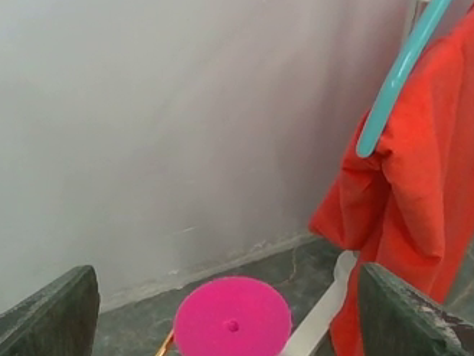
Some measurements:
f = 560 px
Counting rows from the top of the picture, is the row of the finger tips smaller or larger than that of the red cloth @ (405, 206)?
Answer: larger
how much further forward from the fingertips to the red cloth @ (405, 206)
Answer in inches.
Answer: 6.6 inches
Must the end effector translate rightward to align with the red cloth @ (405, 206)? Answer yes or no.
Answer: yes
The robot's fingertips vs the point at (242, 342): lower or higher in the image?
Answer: higher
